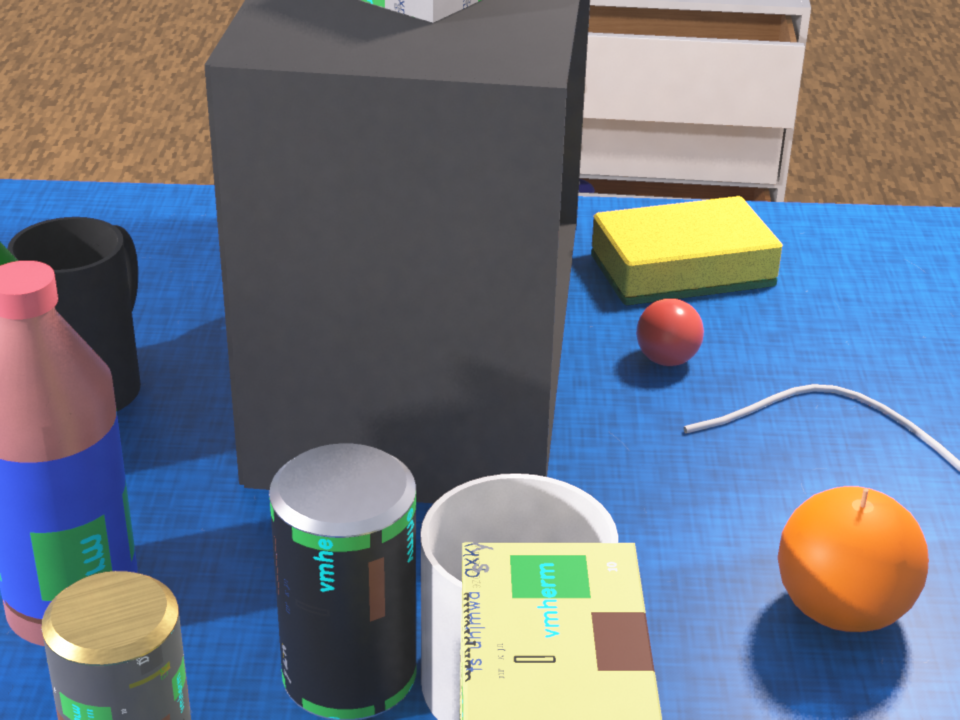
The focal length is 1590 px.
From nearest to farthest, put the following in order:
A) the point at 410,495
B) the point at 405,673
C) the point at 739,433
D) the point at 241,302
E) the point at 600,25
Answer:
the point at 410,495 < the point at 405,673 < the point at 241,302 < the point at 739,433 < the point at 600,25

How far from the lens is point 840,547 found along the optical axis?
77.9 centimetres

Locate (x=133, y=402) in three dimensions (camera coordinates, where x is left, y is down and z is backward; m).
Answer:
(0.213, 0.026, -0.974)

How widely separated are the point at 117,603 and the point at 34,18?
3.61m

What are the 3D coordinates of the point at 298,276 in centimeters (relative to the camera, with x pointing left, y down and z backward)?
(9.4, -4.3, -82.4)

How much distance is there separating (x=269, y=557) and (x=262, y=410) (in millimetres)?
81

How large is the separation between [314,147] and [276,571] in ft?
0.69

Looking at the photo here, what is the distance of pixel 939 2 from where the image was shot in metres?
4.18

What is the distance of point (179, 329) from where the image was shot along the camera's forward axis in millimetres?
1043

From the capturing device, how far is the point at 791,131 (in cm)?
233.8

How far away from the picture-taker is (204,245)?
3.728 feet

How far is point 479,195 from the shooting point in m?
0.79

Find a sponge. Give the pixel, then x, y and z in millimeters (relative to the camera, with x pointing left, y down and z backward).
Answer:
(685,250), at (-139, -74, -1075)

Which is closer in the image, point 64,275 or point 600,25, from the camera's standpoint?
point 64,275

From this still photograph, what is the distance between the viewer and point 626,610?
0.57 metres

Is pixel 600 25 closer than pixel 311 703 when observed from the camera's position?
No

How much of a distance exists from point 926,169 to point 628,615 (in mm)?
2981

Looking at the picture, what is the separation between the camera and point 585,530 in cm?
76.5

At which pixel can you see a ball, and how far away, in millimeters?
(670,332), 991 millimeters
